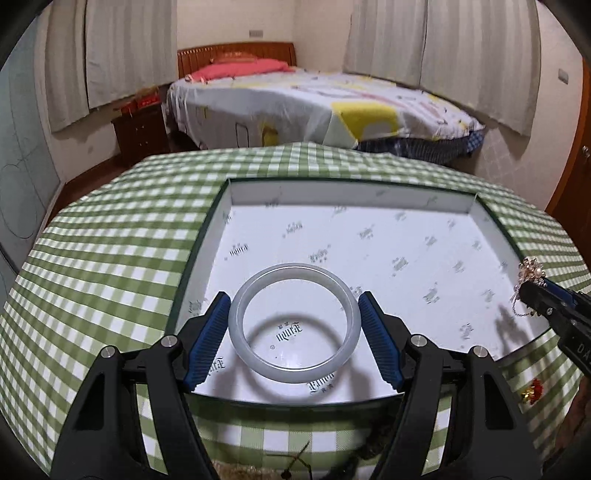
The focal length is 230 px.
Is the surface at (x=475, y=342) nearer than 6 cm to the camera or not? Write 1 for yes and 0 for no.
0
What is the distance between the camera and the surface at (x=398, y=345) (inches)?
2.7 in or so.
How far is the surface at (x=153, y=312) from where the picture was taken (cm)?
Roughly 15.6 cm from the viewpoint.
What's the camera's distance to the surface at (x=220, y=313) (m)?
It's 0.097 m away.
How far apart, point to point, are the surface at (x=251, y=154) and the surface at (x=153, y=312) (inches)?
They're about 11.4 in apart.
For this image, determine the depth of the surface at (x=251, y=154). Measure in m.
That's 0.359 m.
